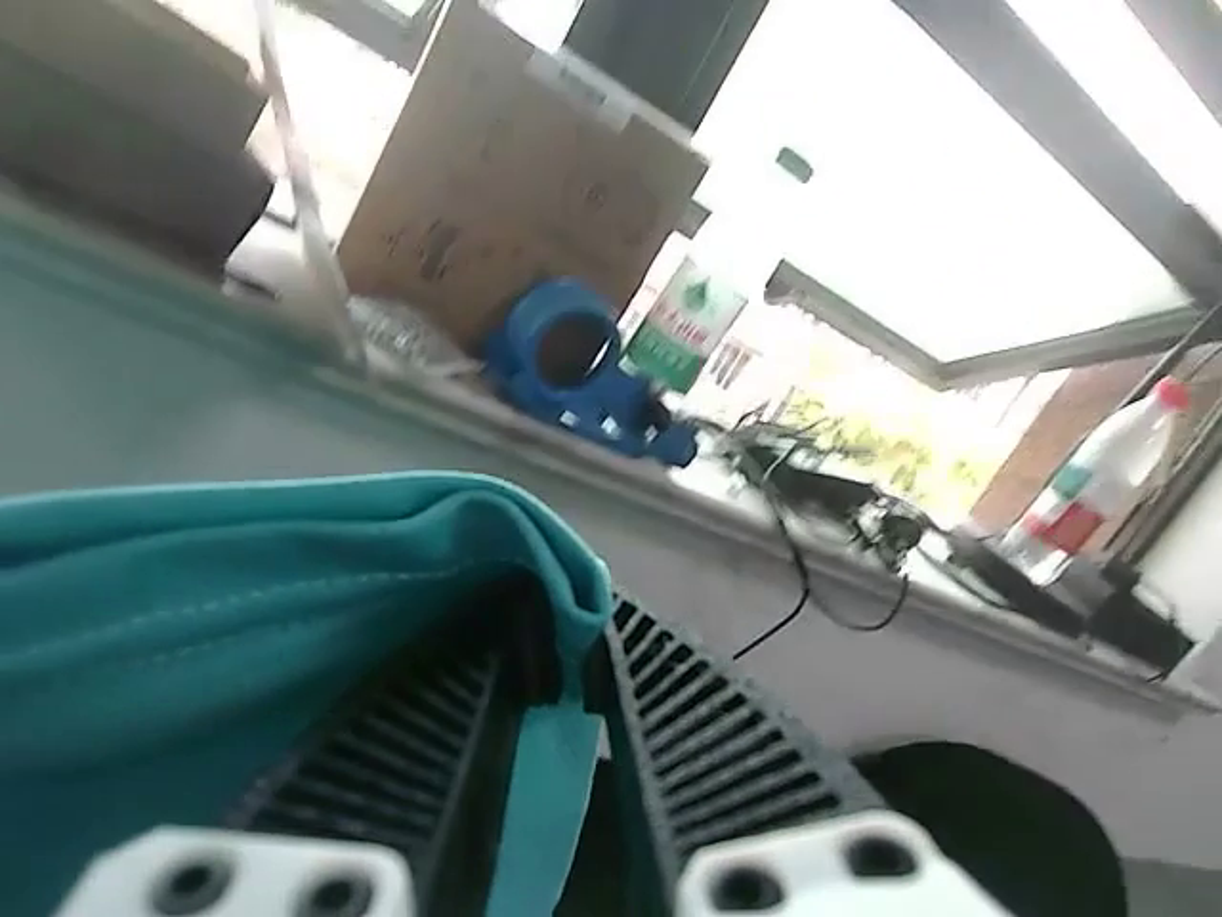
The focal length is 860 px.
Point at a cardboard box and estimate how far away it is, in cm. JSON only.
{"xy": [506, 180], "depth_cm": 70.7}
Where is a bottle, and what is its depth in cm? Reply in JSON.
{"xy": [1116, 480], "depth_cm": 117.0}
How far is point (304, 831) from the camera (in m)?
0.08
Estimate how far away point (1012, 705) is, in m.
1.01
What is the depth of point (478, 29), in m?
0.65
